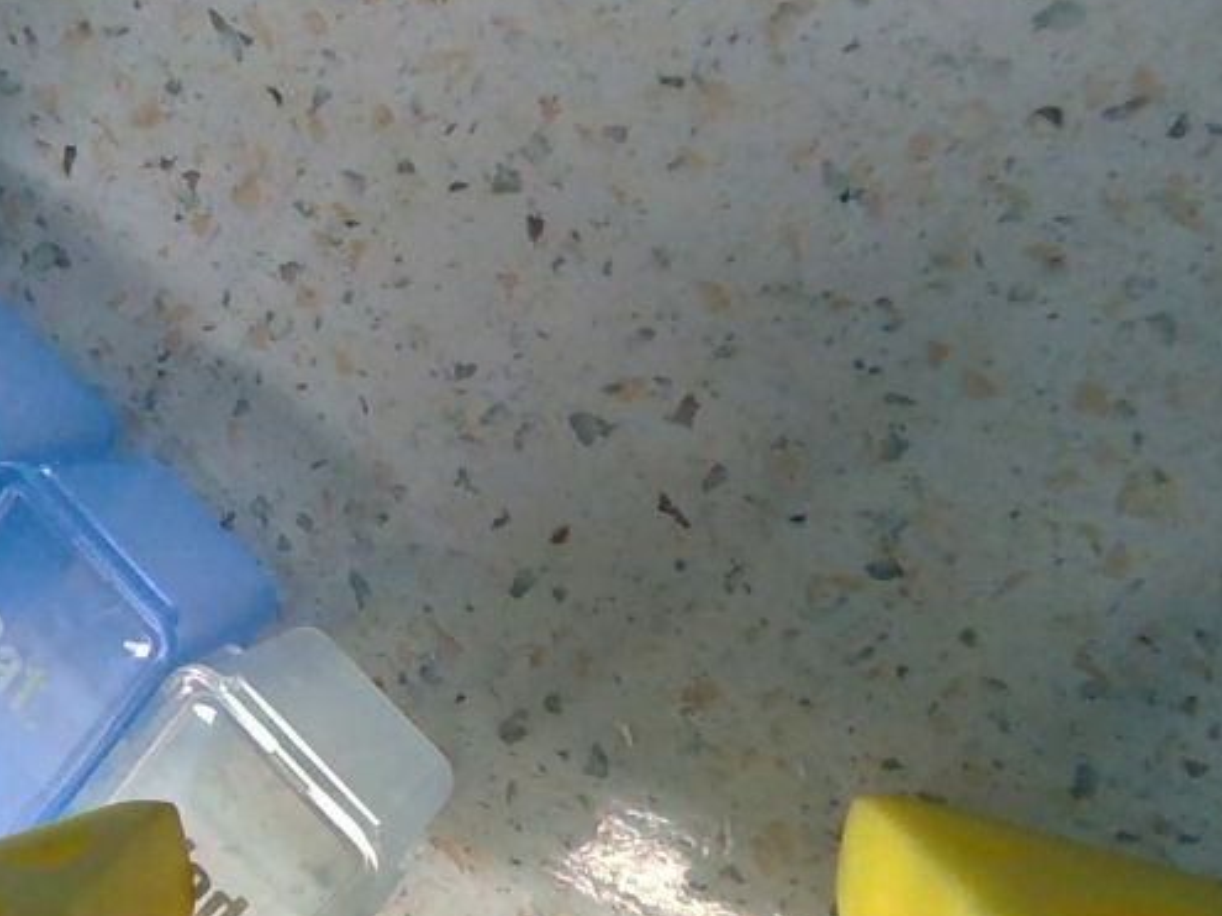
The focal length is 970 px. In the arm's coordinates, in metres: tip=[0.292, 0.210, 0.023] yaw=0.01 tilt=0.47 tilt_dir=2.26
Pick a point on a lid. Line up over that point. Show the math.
Lid: at (304, 786)
Going straight down, the gripper lands at: (549, 791)
Gap right in the image ≈ -0.021 m
Gap up in the image ≈ 0.005 m
Image right, in the arm's axes = (cos(yaw), sin(yaw)) = (cos(0.01), sin(0.01)) = (1.000, 0.010)
Image up, in the arm's axes = (-sin(yaw), cos(yaw)) = (-0.010, 1.000)
Move = gap right × image right + gap up × image up = -0.021 × (1.000, 0.010) + 0.005 × (-0.010, 1.000) = (-0.021, 0.005) m
Goal = tip + move = (0.292, 0.210) + (-0.021, 0.005) = (0.271, 0.215) m
Distance to move = √((-0.021)² + 0.005²) = 0.022 m
Lined up before the move (within 0.02 m)? 0.022 ≥ 0.02, so no
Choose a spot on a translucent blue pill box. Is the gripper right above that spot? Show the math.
Translucent blue pill box: at (90, 576)
Going straight down, the gripper lands at: (549, 791)
Gap right in the image ≈ -0.043 m
Gap up in the image ≈ 0.026 m
Image right, in the arm's axes = (cos(yaw), sin(yaw)) = (cos(0.01), sin(0.01)) = (1.000, 0.010)
Image up, in the arm's axes = (-sin(yaw), cos(yaw)) = (-0.010, 1.000)
Move = gap right × image right + gap up × image up = -0.043 × (1.000, 0.010) + 0.026 × (-0.010, 1.000) = (-0.043, 0.026) m
Goal = tip + move = (0.292, 0.210) + (-0.043, 0.026) = (0.249, 0.236) m
Distance to move = √((-0.043)² + 0.026²) = 0.050 m
Lined up (within 0.02 m)? 0.050 ≥ 0.02, so no
